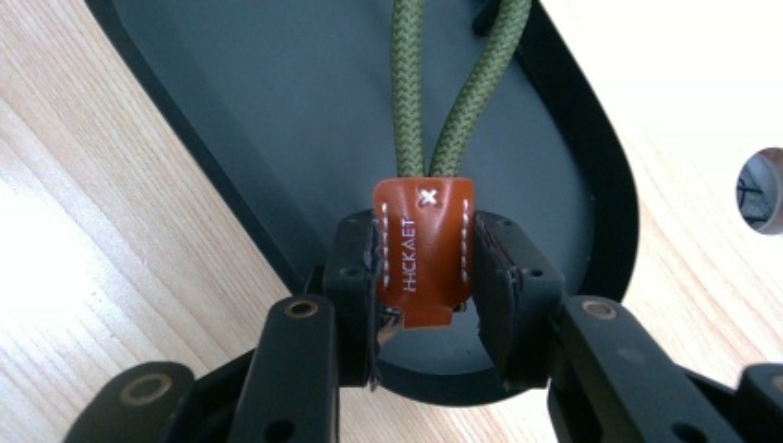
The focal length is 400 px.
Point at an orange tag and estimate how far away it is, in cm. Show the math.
Pixel: (421, 205)
Edges: (423, 178), (423, 327)
Size in the image = 327 - 178 = 149 px
True size: about 3.6 cm
Distance from the camera = focal length * true size / size in the image = 400 * 3.6 / 149 = 9.7 cm
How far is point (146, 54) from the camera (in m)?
0.176
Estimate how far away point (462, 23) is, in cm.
19.5
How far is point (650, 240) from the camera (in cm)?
21.2
